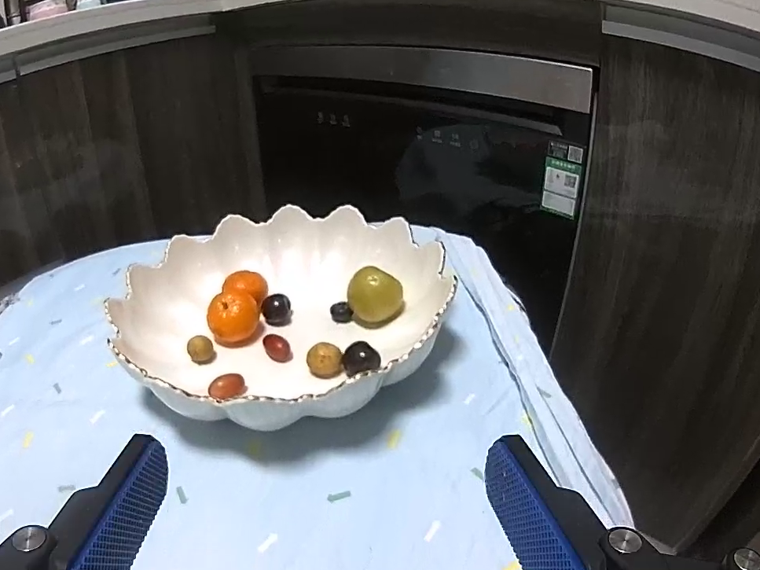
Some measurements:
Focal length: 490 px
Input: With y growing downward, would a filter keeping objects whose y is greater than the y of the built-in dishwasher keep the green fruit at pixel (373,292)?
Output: yes
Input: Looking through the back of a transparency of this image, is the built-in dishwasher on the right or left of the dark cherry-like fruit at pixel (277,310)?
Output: left
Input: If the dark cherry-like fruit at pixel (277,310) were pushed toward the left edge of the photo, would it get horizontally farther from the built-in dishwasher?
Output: yes
